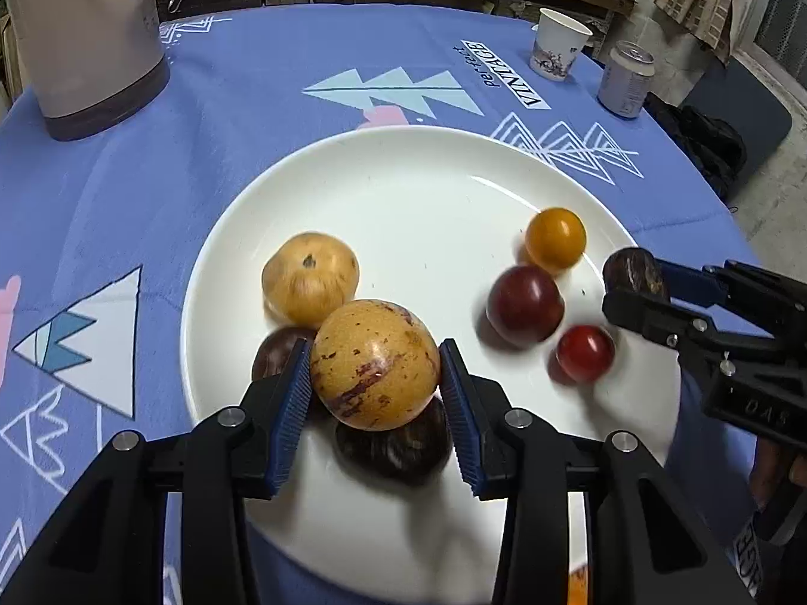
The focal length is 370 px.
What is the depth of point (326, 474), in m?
0.132
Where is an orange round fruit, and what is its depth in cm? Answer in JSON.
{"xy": [555, 238], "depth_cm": 18.3}
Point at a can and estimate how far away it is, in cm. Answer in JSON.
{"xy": [628, 73], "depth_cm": 32.3}
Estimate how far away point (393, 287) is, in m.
0.191
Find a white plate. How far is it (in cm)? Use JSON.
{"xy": [433, 208], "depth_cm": 22.5}
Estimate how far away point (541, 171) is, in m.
0.226
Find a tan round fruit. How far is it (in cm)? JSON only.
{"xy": [376, 364], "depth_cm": 10.0}
